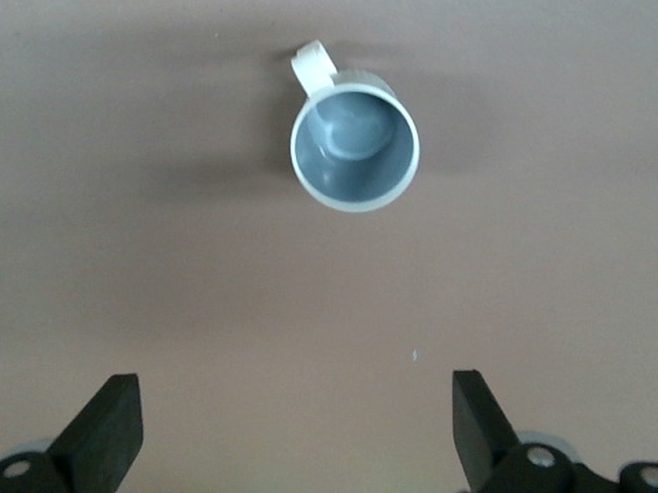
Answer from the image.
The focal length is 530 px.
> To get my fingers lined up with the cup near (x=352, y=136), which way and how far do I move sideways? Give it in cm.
right 2.9 centimetres
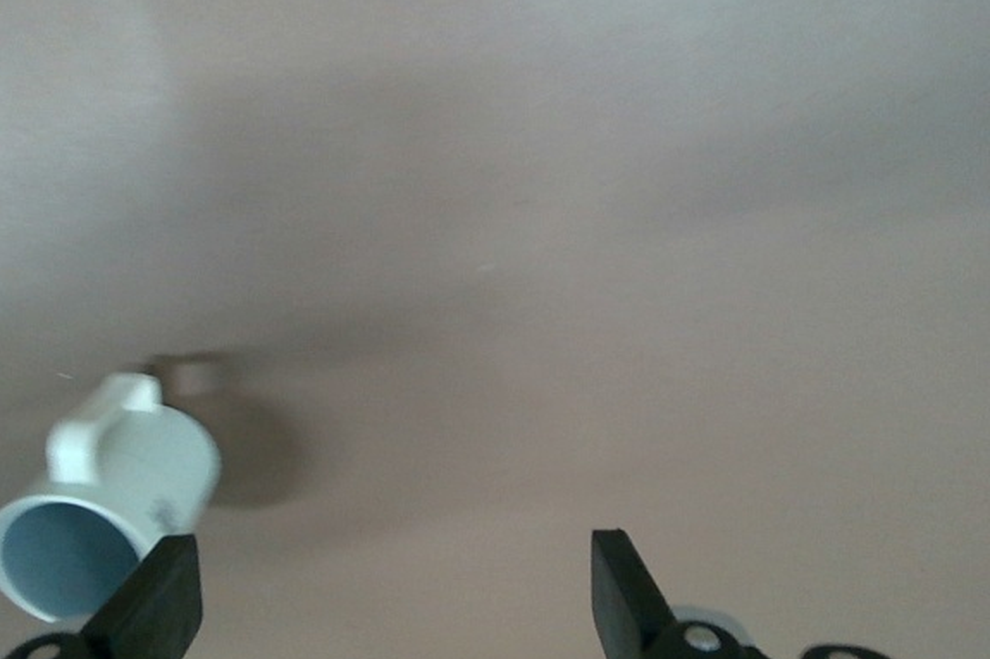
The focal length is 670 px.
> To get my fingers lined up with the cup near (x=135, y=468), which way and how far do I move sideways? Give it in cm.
left 14.3 centimetres
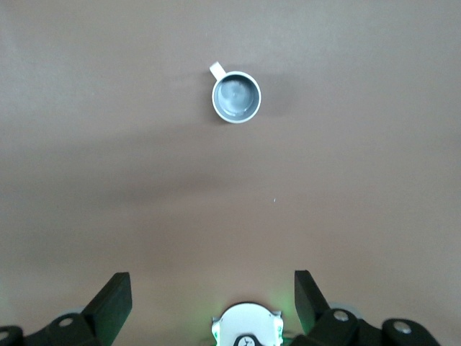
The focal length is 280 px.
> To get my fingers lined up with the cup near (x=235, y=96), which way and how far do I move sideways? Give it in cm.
right 2.2 centimetres
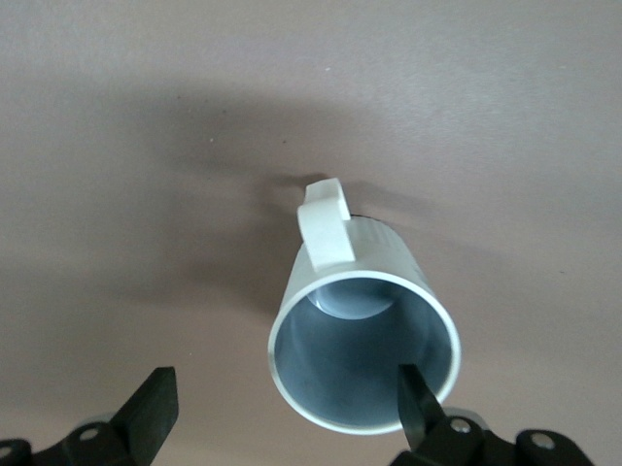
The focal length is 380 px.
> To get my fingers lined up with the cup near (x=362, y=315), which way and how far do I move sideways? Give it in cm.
right 4.4 centimetres
